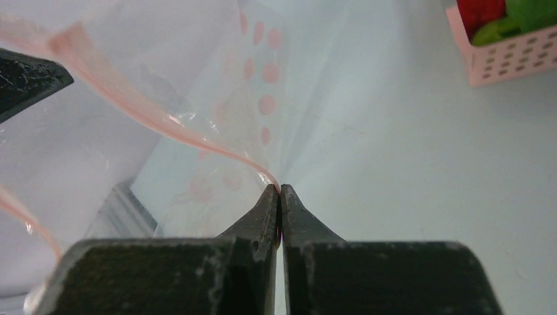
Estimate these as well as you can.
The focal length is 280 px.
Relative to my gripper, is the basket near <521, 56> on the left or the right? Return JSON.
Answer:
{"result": "right"}
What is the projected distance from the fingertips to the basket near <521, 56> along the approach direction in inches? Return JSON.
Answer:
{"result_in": 6.9}
